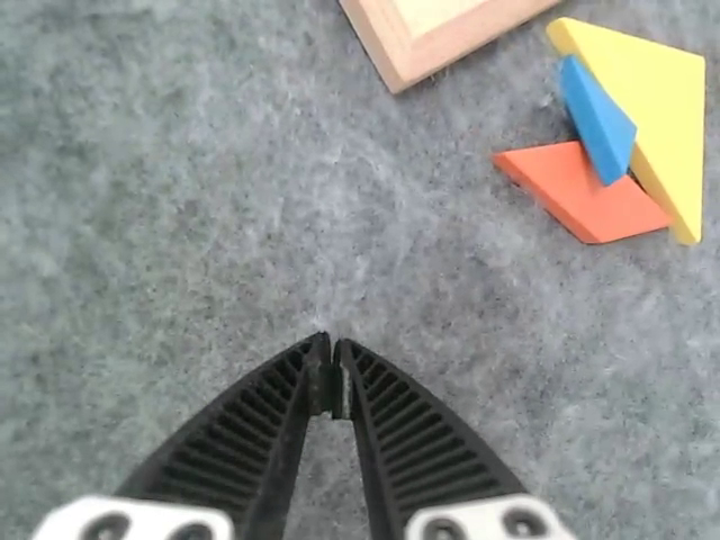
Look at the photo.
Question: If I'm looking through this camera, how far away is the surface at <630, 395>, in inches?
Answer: 7.1

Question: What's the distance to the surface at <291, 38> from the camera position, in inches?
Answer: 5.5

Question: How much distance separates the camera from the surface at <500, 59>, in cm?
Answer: 16.5

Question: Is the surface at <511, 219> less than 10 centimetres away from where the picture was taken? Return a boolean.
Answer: False

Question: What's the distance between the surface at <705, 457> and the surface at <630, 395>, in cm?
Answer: 4.8

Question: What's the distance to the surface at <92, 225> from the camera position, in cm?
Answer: 12.0

